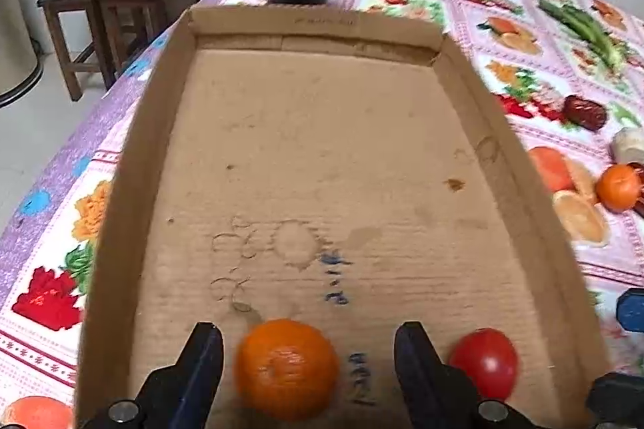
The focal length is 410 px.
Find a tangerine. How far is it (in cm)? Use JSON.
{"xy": [285, 362], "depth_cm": 13.2}
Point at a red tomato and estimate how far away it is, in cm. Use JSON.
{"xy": [485, 353], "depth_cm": 14.3}
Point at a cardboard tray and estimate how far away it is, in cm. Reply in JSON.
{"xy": [319, 166], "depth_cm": 22.7}
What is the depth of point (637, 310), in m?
0.12
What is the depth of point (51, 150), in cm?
127.9
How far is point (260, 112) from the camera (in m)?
0.25
